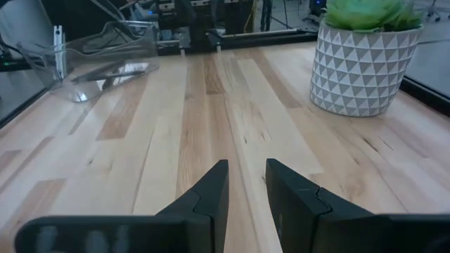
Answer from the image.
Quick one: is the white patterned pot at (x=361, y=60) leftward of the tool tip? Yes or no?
no
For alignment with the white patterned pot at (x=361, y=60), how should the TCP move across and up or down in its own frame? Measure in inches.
right by 6.8 in, up by 1.3 in
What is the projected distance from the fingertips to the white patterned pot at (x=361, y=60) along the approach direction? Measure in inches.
8.8 in
